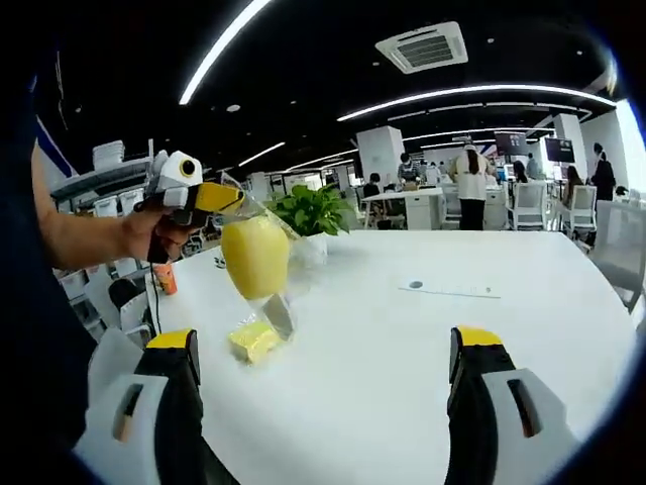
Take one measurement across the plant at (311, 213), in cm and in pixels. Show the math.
Real size ≈ 16.7 cm
Edges: (311, 190), (311, 234)
Size in pixels = 234 - 190 = 44 px
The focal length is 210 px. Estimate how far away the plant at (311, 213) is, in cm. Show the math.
Depth = focal length · real size / size in pixels = 210 · 16.7 / 44 = 79.7 cm
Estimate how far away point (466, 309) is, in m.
0.380
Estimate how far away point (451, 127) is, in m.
4.988
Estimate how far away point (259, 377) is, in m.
0.319
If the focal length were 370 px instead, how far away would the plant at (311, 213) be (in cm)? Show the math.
Depth = focal length · real size / size in pixels = 370 · 16.7 / 44 = 140.4 cm
